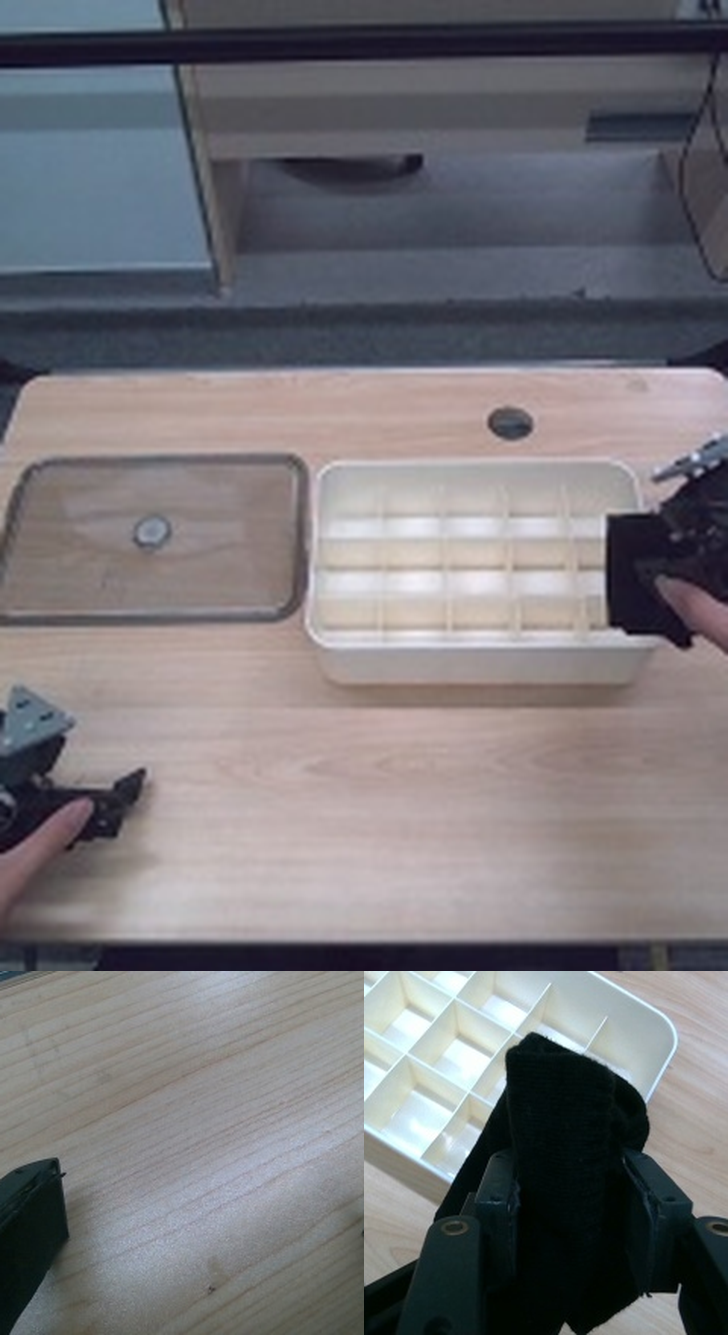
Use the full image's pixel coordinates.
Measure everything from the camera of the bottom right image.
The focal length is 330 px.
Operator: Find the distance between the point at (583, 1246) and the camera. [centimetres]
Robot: Seen from the camera, the point at (583, 1246) lies at a depth of 8.1 centimetres.
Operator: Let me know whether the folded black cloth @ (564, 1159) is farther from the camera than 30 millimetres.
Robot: Yep
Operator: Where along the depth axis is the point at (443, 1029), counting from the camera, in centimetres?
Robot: The point at (443, 1029) appears at a camera distance of 28.0 centimetres.
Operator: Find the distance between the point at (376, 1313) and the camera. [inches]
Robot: From the lens, the point at (376, 1313) is about 2.4 inches away.
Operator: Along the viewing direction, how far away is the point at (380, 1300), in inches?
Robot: The point at (380, 1300) appears at a camera distance of 2.4 inches.
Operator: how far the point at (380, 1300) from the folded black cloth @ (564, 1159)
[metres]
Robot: The direct distance between the point at (380, 1300) and the folded black cloth @ (564, 1159) works out to 0.047 metres.
